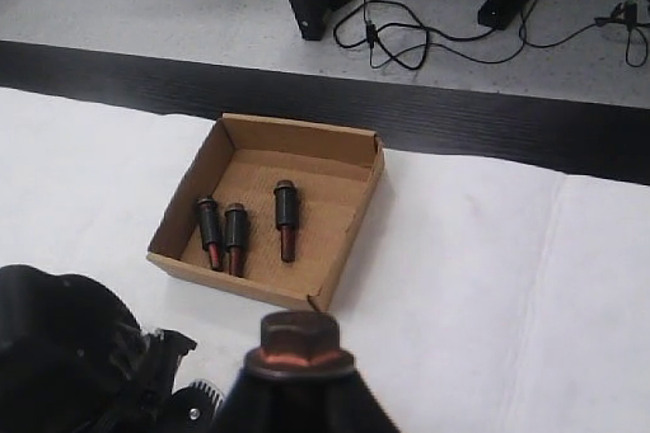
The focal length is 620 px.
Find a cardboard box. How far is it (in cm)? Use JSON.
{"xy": [350, 234], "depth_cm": 48.5}
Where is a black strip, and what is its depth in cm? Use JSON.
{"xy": [503, 119], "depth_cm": 53.2}
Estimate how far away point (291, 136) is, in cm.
55.2
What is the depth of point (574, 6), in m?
1.496
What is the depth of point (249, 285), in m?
0.471
